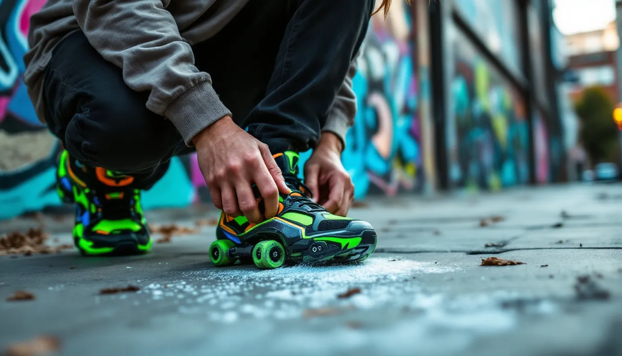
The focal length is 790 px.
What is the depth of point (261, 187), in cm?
128.9
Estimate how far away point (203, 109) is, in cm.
130.7
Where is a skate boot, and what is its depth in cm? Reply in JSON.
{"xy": [292, 231], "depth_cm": 131.9}
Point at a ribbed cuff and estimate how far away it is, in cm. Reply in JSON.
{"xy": [196, 110], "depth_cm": 130.6}
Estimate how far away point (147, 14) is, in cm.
135.5
